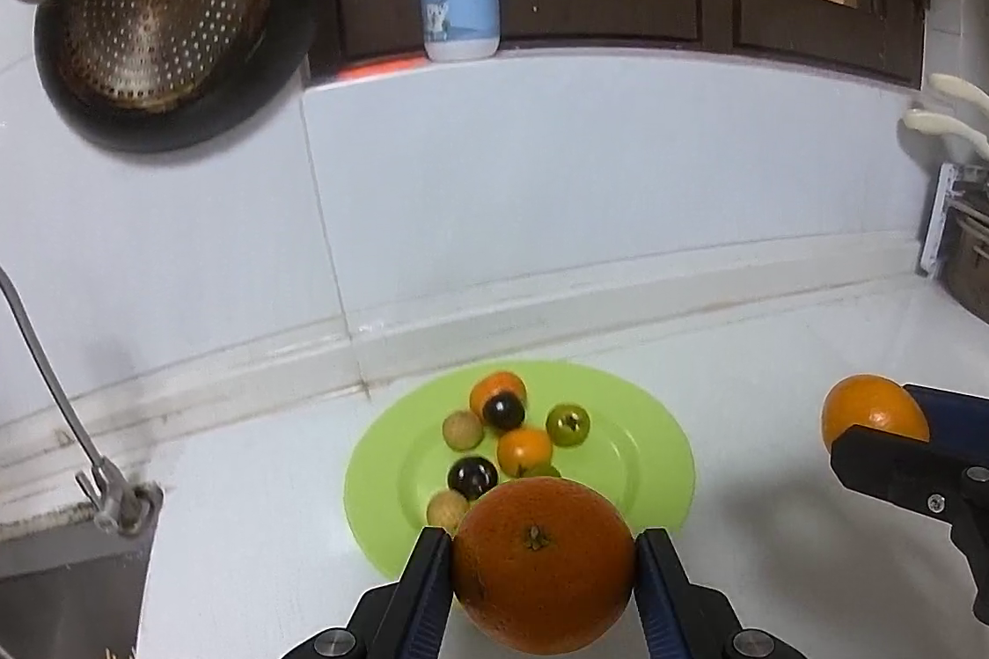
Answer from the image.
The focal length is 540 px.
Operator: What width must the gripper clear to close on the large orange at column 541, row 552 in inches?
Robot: 1.4 inches
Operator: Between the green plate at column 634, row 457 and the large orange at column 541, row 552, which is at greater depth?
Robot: The green plate
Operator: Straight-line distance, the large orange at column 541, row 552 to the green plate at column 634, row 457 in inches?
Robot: 9.9 inches
